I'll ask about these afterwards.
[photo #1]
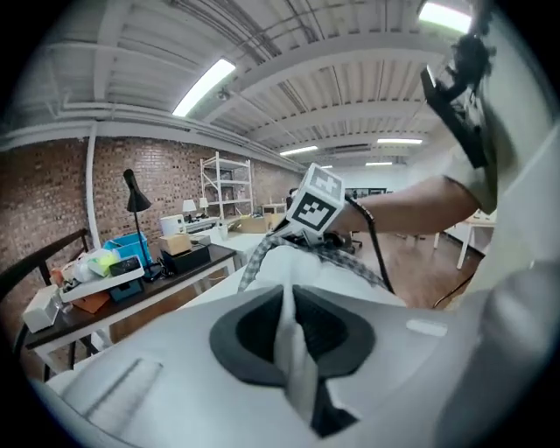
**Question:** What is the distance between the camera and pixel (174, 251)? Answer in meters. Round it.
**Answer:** Estimated at 0.5 meters.

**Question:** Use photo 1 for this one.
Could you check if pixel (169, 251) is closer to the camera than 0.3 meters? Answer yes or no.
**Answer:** no

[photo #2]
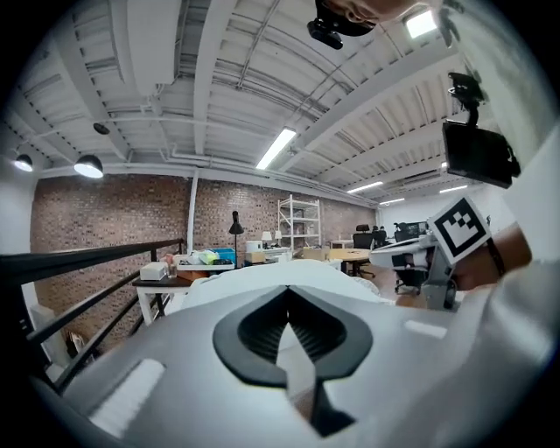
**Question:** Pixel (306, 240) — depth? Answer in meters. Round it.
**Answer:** Around 4.0 meters.

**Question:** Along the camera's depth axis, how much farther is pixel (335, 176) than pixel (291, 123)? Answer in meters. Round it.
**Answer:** Roughly 1.6 meters.

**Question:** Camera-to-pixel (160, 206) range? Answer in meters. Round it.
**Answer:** It's 2.3 meters away.

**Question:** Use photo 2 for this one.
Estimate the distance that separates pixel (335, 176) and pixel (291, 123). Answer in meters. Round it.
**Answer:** About 2.1 meters apart.

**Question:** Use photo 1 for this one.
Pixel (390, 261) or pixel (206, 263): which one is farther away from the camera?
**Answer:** Farther: pixel (390, 261)

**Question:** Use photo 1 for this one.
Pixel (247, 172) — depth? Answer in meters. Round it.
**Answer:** The depth is 3.8 meters.

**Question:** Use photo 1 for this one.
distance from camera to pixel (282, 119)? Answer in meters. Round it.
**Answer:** Roughly 2.8 meters.

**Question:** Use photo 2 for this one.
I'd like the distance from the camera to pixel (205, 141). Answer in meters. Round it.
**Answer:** I'd say 2.2 meters.

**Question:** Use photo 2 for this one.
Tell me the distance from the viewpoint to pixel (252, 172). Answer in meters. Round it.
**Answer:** It's roughly 3.1 meters from the lens.

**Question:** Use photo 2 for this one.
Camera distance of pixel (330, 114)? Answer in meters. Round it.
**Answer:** Roughly 1.7 meters.

